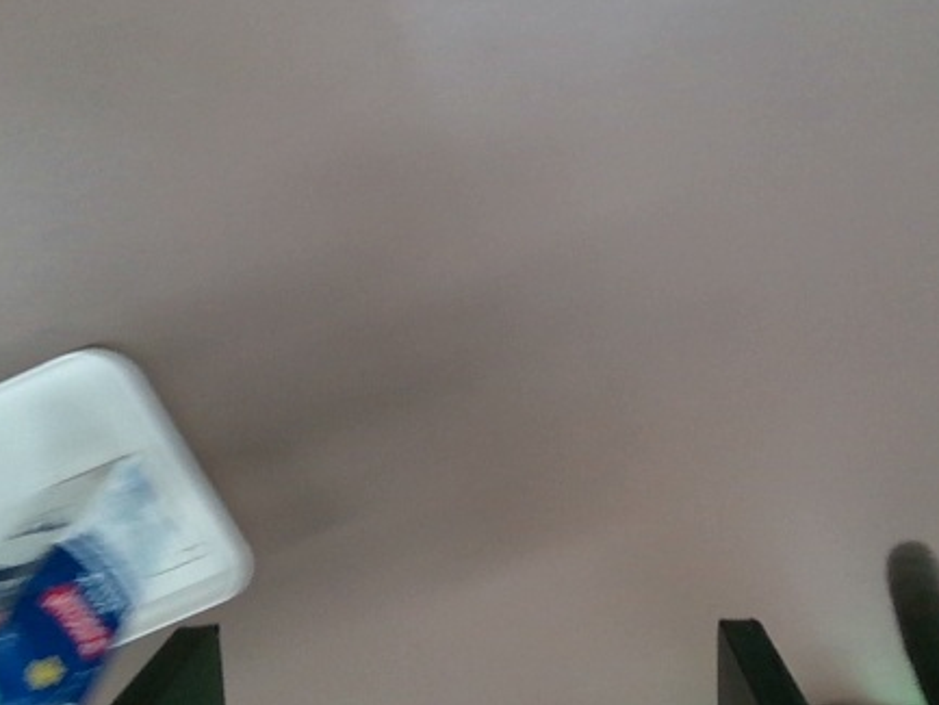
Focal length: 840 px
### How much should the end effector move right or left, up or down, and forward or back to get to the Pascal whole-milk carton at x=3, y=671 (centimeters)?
25.1 cm left / 14.2 cm down / 24.4 cm forward

